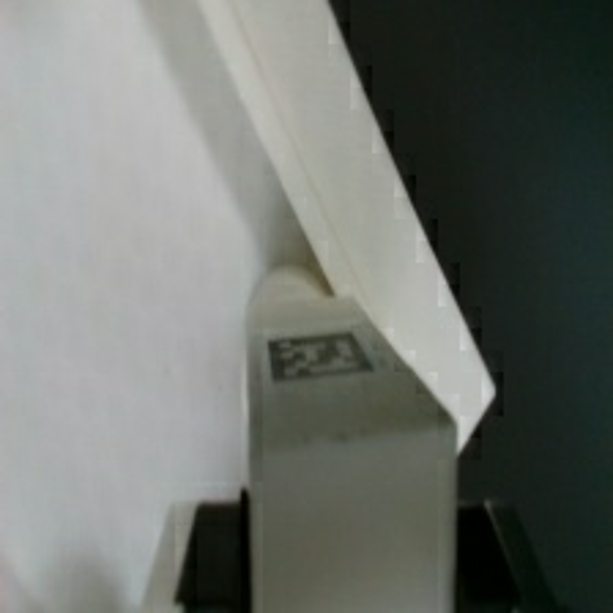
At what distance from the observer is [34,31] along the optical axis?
0.133 metres

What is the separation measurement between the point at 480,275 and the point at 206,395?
0.104 meters

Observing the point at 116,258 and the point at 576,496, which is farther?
the point at 576,496

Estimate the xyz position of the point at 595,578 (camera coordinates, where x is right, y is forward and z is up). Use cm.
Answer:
(12.2, 18.5, -6.7)

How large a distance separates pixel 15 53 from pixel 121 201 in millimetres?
39

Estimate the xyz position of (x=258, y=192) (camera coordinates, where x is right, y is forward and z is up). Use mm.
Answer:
(-18, 147, 21)

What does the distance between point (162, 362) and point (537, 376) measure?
14.2 centimetres

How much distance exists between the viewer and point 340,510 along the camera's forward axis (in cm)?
6.5

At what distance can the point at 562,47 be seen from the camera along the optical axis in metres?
0.154

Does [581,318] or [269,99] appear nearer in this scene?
[269,99]

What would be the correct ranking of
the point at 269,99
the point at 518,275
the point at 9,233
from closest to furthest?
1. the point at 269,99
2. the point at 9,233
3. the point at 518,275

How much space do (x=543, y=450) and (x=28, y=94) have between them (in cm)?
19.8

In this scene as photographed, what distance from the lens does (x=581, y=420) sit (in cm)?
17.4

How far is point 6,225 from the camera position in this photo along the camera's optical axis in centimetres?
14.0

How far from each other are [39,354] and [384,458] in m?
0.131

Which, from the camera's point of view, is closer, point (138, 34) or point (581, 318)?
point (138, 34)

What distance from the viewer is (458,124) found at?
0.154 metres

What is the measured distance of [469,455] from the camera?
0.171 m

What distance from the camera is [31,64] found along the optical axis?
0.135 metres

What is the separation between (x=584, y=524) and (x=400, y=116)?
125 millimetres

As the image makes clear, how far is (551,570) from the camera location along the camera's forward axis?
182mm

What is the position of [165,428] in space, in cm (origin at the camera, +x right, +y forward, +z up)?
(-5.2, 15.5, -2.5)

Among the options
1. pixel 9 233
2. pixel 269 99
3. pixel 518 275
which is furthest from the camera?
pixel 518 275
